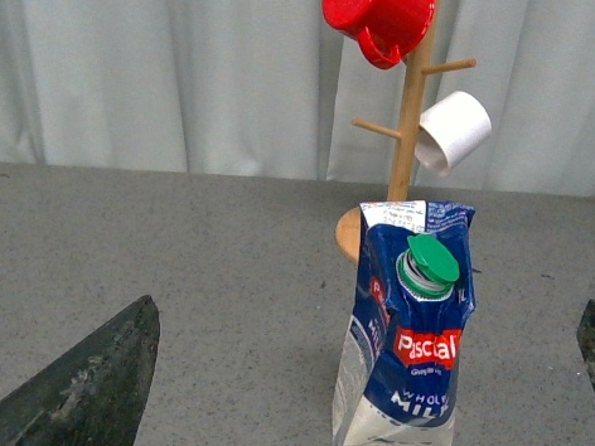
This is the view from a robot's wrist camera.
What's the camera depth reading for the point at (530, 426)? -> Looks like 15.6 inches.
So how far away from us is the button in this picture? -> I can't see the button here.
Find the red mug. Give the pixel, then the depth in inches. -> (377, 3), 15.3 inches
